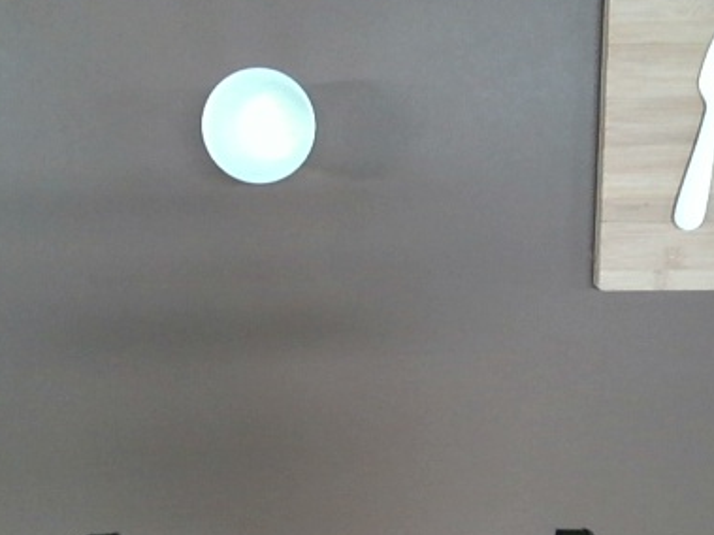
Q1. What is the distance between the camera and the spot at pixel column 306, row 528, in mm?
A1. Somewhere near 635 millimeters.

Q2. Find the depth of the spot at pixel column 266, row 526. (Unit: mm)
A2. Around 638 millimeters.

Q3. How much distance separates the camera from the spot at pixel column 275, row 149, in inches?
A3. I'd say 19.6 inches.

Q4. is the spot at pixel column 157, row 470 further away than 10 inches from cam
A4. Yes

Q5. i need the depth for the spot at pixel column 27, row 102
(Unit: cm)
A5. Its depth is about 58.3 centimeters.

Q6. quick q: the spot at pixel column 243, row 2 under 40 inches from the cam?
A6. Yes

